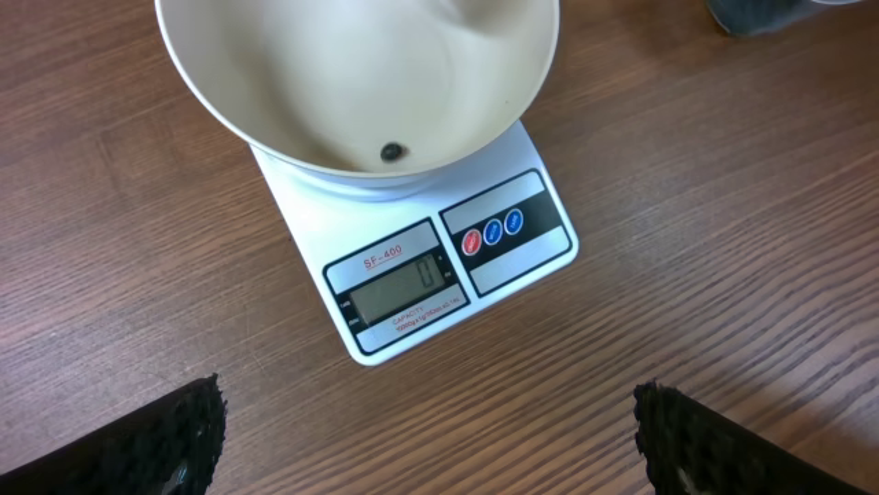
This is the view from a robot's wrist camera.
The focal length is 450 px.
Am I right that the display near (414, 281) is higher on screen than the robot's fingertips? yes
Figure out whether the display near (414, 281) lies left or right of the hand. left
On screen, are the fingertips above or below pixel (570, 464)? above
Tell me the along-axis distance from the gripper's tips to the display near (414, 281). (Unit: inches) about 5.9 inches
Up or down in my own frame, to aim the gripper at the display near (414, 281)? down
